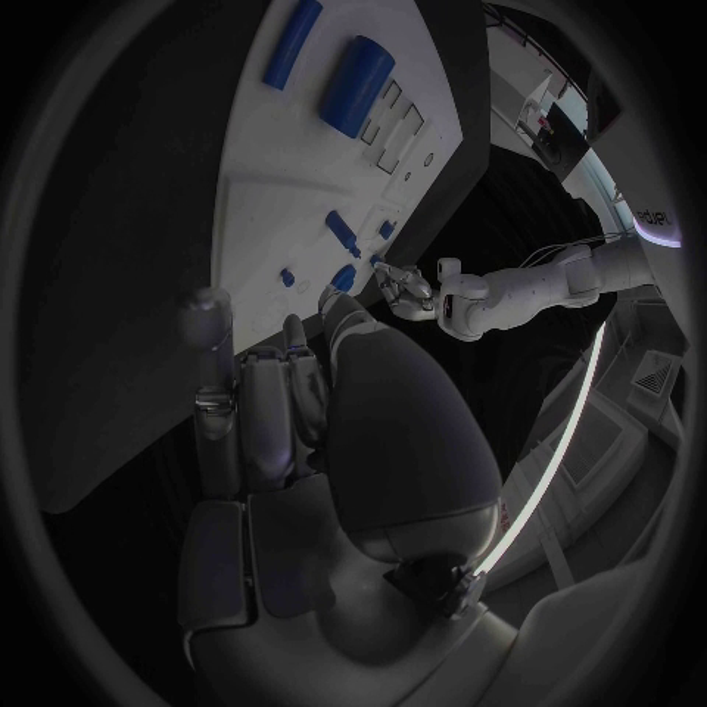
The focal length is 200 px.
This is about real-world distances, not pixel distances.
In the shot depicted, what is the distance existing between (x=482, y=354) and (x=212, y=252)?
1038 mm

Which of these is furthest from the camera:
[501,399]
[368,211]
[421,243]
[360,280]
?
[501,399]

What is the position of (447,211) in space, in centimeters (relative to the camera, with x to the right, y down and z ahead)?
(32.2, -36.8, 53.3)

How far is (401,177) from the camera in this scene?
23.7 centimetres

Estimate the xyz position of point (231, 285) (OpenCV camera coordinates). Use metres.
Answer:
(-0.108, -0.051, 0.162)

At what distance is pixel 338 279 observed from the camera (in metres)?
0.339

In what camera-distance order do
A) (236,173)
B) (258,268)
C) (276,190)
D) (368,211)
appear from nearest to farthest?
(236,173), (276,190), (258,268), (368,211)

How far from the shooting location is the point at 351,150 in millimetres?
158

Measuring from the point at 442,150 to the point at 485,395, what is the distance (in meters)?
0.889

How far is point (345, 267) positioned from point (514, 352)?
3.316ft

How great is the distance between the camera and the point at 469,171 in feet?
1.308

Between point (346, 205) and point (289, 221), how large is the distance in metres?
0.075

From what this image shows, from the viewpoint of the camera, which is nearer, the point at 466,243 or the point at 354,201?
the point at 354,201

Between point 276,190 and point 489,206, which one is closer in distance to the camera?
point 276,190

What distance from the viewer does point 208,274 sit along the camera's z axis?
0.511 feet

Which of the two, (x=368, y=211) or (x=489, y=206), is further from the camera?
(x=489, y=206)

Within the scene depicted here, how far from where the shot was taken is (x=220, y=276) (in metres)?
0.146

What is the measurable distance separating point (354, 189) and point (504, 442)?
1.131m

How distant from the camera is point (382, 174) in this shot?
21.4cm

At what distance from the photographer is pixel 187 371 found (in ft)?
0.706

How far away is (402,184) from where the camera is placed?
255 mm

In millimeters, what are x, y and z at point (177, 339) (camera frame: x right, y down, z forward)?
(-190, -12, 172)

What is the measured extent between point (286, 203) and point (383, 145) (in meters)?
0.111
